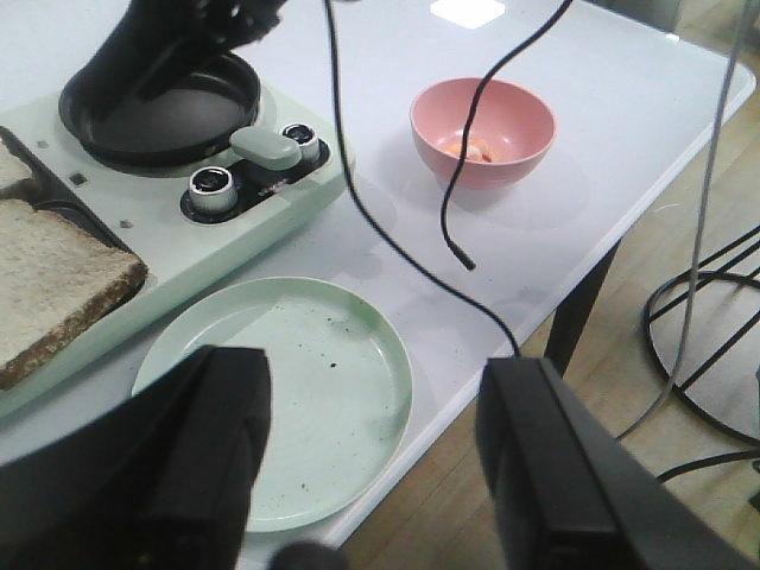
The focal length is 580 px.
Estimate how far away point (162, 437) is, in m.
0.083
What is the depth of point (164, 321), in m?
0.439
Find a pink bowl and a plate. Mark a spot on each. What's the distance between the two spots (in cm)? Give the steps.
Pink bowl: at (513, 131), depth ≈ 58.1 cm
Plate: at (339, 361), depth ≈ 42.4 cm
Gap in the image plane ≈ 25.9 cm
Depth gap = 58.1 - 42.4 = 15.7 cm
Straight-line distance = sqrt(gap in the image plane^2 + depth gap^2) = sqrt(25.9^2 + 15.7^2) = 30.3 cm
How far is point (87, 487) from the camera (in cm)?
6.9
